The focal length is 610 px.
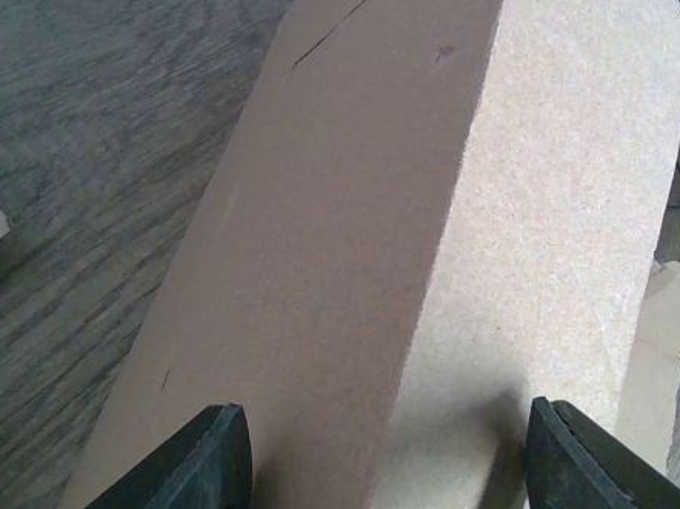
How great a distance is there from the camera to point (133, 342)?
0.775 ft

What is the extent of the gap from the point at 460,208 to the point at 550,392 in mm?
35

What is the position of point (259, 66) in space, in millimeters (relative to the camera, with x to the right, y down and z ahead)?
(-37, -86, 275)

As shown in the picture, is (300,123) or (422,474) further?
(300,123)

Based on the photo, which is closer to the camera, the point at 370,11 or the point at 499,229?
the point at 499,229

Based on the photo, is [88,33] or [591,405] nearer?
[591,405]

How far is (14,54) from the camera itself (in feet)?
0.76

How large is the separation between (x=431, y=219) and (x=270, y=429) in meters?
0.04

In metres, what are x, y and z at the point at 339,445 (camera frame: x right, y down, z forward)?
(0.000, 0.026, 0.084)

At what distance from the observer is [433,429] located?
3.24 inches

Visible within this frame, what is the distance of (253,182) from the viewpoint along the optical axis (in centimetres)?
17.1

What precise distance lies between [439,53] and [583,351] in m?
0.06

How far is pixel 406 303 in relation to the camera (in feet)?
0.28

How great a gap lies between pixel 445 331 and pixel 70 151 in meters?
0.20

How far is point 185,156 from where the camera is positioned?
255 mm

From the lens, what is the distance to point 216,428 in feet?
0.28

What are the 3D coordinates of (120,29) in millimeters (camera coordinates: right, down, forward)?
(-90, -93, 250)

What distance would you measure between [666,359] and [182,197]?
29.9cm

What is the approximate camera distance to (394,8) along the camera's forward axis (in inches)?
5.14

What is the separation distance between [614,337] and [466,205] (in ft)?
0.14

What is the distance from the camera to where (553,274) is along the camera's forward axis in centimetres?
9.9

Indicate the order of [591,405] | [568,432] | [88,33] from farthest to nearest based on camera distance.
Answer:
[88,33], [591,405], [568,432]

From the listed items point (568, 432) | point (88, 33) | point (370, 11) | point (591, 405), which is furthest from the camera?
point (88, 33)
